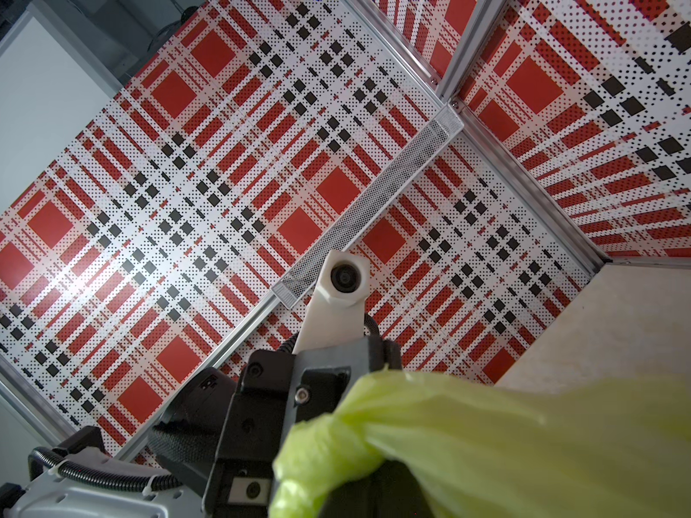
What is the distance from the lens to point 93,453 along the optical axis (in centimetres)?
31.3

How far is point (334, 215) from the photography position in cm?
63.0

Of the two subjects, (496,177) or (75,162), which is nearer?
(496,177)

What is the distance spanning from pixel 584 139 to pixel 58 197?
1013mm

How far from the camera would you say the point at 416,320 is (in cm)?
62.5

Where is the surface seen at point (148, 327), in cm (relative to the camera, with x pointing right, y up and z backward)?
(-41.5, -13.6, -66.2)

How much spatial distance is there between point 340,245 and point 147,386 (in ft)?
1.650

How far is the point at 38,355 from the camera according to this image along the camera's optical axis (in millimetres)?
681

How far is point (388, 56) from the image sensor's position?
614 mm

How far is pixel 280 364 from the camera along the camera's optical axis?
16.6 cm

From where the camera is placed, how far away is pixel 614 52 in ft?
1.005

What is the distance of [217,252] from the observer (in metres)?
0.649

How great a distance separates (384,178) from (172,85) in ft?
1.612

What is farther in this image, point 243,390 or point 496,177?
point 496,177

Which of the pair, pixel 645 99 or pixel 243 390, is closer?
pixel 243 390

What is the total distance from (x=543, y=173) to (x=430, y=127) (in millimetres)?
240

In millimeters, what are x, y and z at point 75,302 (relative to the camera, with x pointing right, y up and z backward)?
(-570, -86, -673)

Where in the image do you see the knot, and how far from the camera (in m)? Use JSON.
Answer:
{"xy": [321, 449], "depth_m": 0.068}
